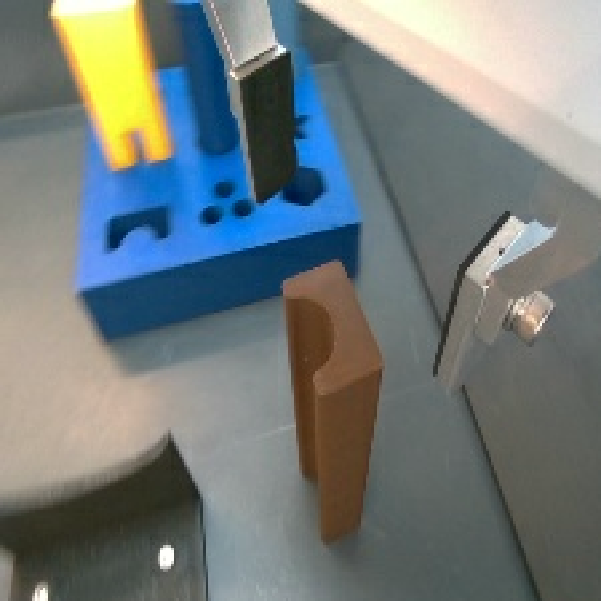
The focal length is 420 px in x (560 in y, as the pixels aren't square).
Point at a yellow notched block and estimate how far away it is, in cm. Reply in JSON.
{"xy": [105, 44], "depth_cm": 31.6}
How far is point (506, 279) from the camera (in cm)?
10.2
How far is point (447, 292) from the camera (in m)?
0.36
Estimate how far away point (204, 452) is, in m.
0.31
